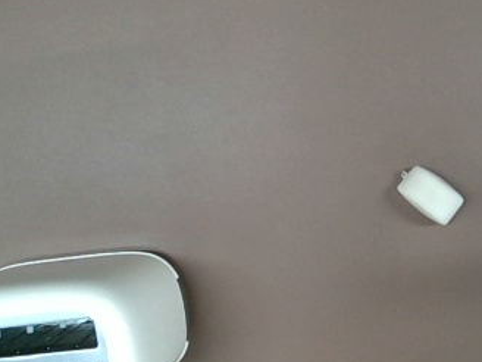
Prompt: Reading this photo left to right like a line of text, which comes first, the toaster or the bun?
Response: the toaster

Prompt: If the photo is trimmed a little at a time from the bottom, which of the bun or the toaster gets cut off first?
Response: the toaster

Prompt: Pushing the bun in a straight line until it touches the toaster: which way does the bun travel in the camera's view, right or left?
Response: left

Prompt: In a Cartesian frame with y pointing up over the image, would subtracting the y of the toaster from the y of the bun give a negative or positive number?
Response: positive

